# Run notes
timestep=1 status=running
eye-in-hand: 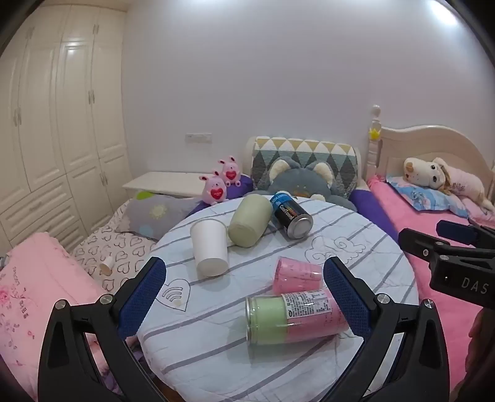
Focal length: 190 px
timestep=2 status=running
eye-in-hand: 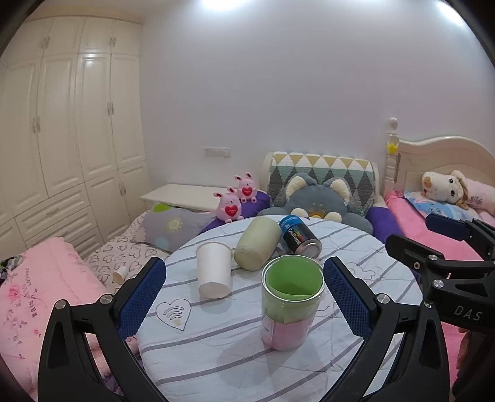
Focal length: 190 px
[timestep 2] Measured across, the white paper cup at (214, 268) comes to 6 centimeters.
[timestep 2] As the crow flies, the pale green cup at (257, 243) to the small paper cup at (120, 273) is 91 centimeters.
